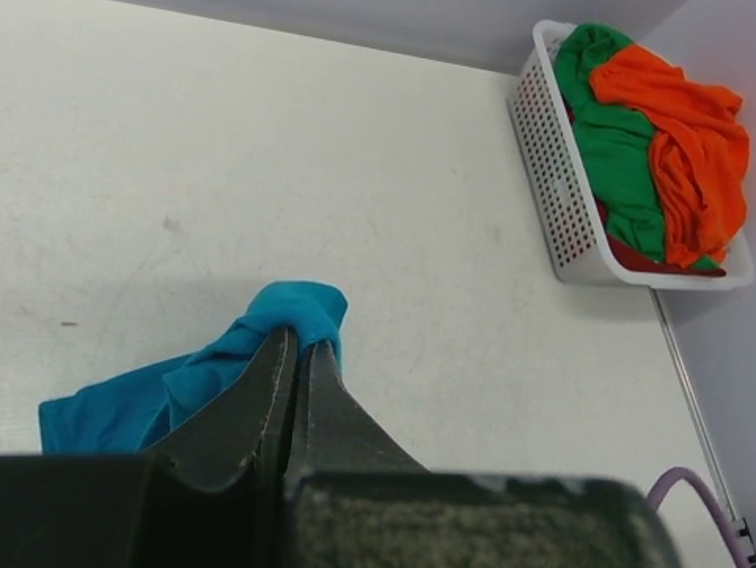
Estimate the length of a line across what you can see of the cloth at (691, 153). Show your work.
Real size ≈ 25.7 cm
Opposite edges: (647, 50), (729, 240)
Size in pixels = √((729 − 647)² + (240 − 50)²) = 207 px
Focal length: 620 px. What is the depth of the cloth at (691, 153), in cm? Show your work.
Depth = focal length × real size ÷ size in pixels = 620 × 25.7 ÷ 207 = 77.0 cm
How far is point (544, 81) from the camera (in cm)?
72.4
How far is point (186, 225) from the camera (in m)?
0.580
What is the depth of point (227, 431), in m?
0.086
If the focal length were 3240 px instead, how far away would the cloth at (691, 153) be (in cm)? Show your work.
Depth = focal length × real size ÷ size in pixels = 3240 × 25.7 ÷ 207 = 402.3 cm
